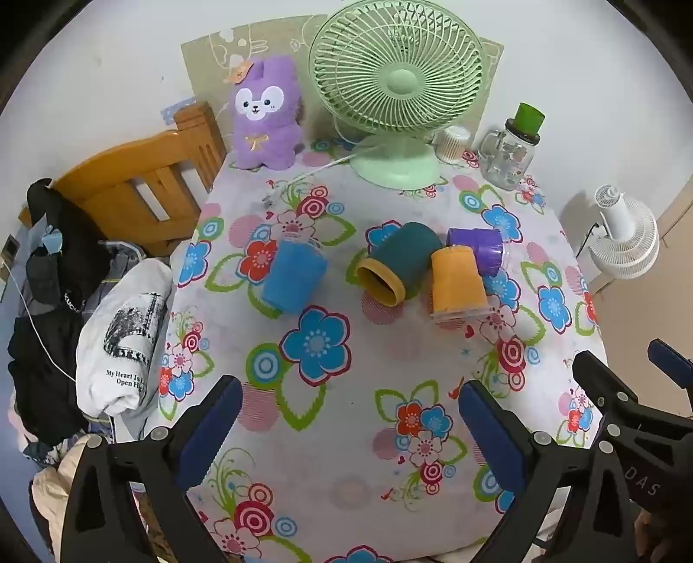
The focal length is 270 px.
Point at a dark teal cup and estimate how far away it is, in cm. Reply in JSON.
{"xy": [399, 266], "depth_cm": 29.6}
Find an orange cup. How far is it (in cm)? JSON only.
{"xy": [456, 279], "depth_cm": 27.8}
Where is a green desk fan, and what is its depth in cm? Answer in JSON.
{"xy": [396, 87], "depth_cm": 22.4}
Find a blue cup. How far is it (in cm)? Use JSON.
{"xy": [294, 277], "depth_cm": 29.3}
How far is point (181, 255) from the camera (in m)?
0.562
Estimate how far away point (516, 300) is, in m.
0.340
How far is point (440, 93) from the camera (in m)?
0.224
